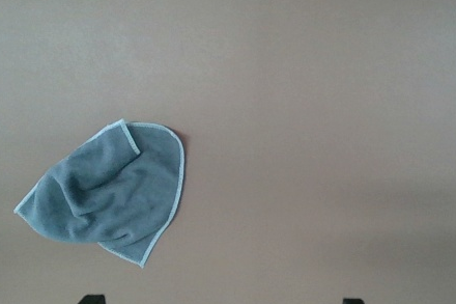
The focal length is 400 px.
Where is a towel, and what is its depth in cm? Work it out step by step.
Location: (112, 194)
Edge pixels: (54, 166), (178, 204)
Span in pixels = sqrt((178 - 54)^2 + (204 - 166)^2) = 130 px
True span: about 18.3 cm
Distance = focal length * true span / span in pixels = 400 * 18.3 / 130 = 56.3 cm
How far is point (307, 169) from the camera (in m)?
0.573
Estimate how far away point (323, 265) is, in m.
0.590
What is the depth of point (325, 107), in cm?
56.1
